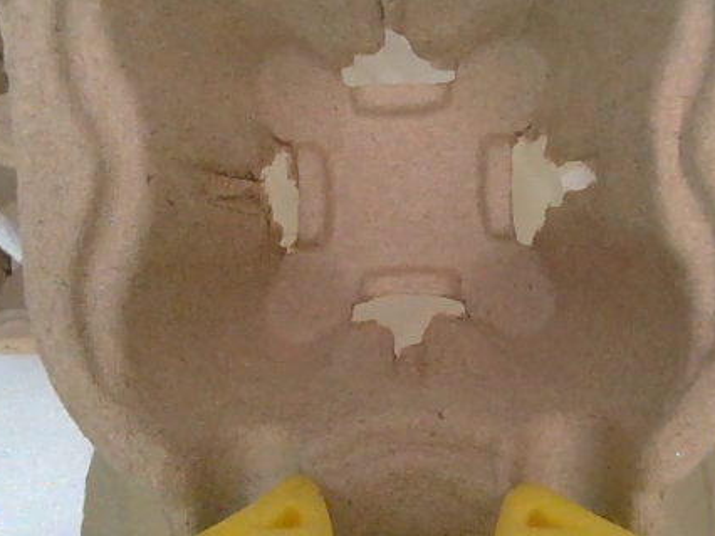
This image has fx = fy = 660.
**Question:** Estimate how far from the lens the brown pulp cup carrier at (407, 130) is.
**Answer:** 0.131 m

**Question:** Does pixel (532, 291) sit beyond the 0.06 m mark from the camera? Reply YES or NO.
**Answer:** YES

**Question:** Is distance camera to pixel (531, 373) smaller than 0.2 m? Reply YES or NO.
**Answer:** YES

**Question:** Is the camera closer to pixel (71, 246) than to pixel (67, 469)? Reply YES or NO.
**Answer:** YES

**Question:** distance from camera to pixel (98, 247)?
**Answer:** 0.097 m

**Question:** depth of pixel (104, 286)
**Answer:** 0.097 m

**Question:** How far is pixel (88, 273) from where the picture was taken?
**Answer:** 0.097 m

